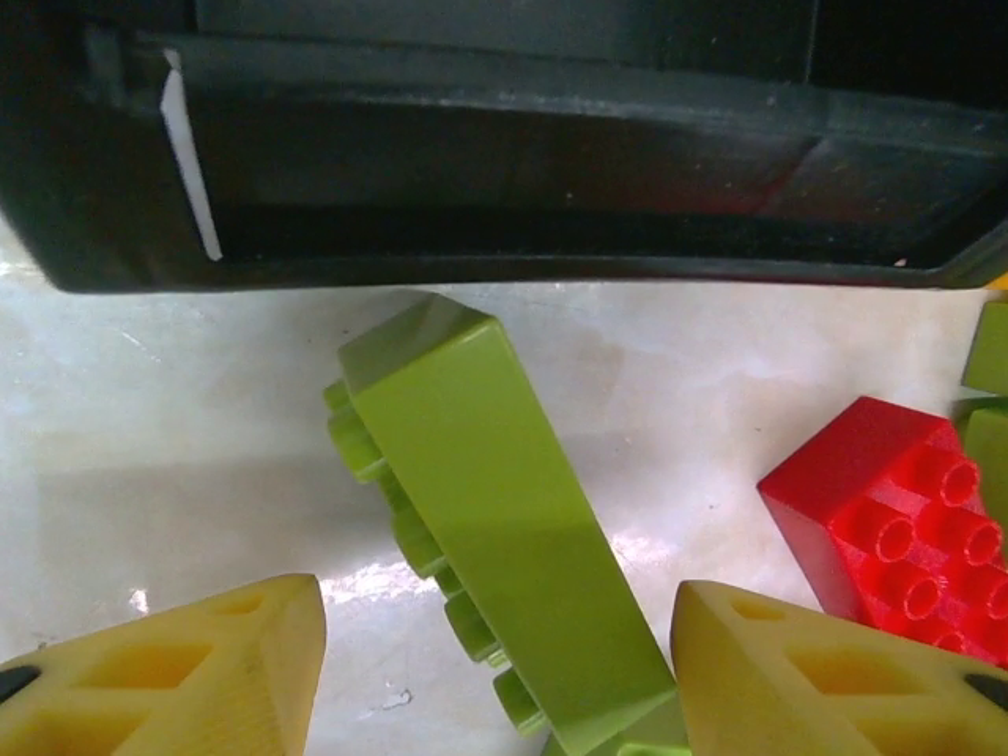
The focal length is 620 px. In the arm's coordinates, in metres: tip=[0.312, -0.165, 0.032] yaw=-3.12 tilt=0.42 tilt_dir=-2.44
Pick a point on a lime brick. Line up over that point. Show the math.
Lime brick: at (504, 520)
Where the gripper would land: (499, 609)
Gap right in the image ≈ -0.004 m
Gap up in the image ≈ 0.020 m
Image right, in the arm's axes = (cos(yaw), sin(yaw)) = (cos(-3.12), sin(-3.12)) = (-1.000, -0.022)
Image up, in the arm's axes = (-sin(yaw), cos(yaw)) = (0.022, -1.000)
Move = gap right × image right + gap up × image up = -0.004 × (-1.000, -0.022) + 0.020 × (0.022, -1.000) = (0.004, -0.020) m
Goal = tip + move = (0.312, -0.165) + (0.004, -0.020) = (0.316, -0.185) m
Length of the move = √(0.004² + (-0.020)²) = 0.02040 m
Lined up before moving (within 0.02 m)? 0.02040 ≥ 0.02, so no
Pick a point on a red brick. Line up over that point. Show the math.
Red brick: at (898, 528)
Where the gripper would land: (499, 609)
Gap right in the image ≈ 0.077 m
Gap up in the image ≈ 0.004 m
Image right, in the arm's axes = (cos(yaw), sin(yaw)) = (cos(-3.12), sin(-3.12)) = (-1.000, -0.022)
Image up, in the arm's axes = (-sin(yaw), cos(yaw)) = (0.022, -1.000)
Move = gap right × image right + gap up × image up = 0.077 × (-1.000, -0.022) + 0.004 × (0.022, -1.000) = (-0.077, -0.006) m
Goal = tip + move = (0.312, -0.165) + (-0.077, -0.006) = (0.235, -0.171) m
Length of the move = √((-0.077)² + (-0.006)²) = 0.077 m
Lined up before moving (within 0.02 m)? 0.077 ≥ 0.02, so no
